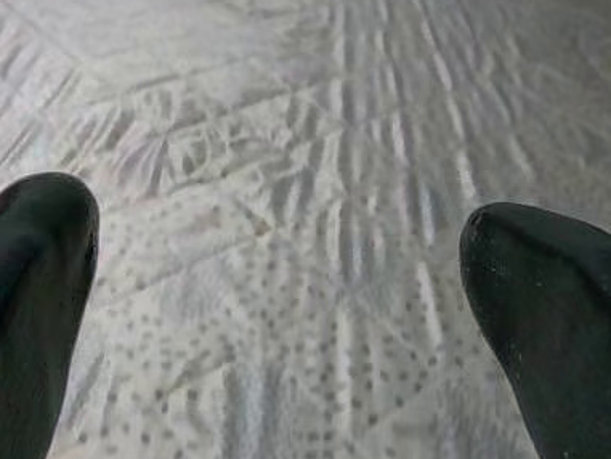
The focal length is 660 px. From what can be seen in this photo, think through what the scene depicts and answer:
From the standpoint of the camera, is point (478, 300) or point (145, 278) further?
point (145, 278)

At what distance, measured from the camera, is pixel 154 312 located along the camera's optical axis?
517 millimetres

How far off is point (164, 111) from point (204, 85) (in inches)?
3.09

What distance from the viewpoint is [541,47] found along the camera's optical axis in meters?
1.016

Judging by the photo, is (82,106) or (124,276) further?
(82,106)

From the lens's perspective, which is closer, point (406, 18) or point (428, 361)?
point (428, 361)

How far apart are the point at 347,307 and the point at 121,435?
0.686 ft

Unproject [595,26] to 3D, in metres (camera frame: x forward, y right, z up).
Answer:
(1.116, 0.484, 0.342)

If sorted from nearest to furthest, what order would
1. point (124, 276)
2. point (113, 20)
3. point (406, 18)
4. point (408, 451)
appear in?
point (408, 451) < point (124, 276) < point (113, 20) < point (406, 18)

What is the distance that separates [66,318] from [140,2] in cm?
95.3

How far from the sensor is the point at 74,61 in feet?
2.595

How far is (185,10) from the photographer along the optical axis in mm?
945

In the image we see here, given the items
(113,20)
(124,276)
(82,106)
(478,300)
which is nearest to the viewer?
(478,300)

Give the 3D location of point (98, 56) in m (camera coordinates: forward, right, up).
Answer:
(0.809, -0.269, 0.224)

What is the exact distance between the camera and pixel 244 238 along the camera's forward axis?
23.46 inches

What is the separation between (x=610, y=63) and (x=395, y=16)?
1.077ft

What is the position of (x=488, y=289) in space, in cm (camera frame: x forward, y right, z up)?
(10.0, 2.7, -0.9)

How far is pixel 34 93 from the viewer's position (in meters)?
0.726

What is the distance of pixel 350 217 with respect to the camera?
64.0 centimetres

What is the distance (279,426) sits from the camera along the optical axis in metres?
0.462

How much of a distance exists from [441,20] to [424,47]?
4.77 inches

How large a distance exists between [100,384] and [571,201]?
1.711 feet

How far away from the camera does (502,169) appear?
74.5 centimetres
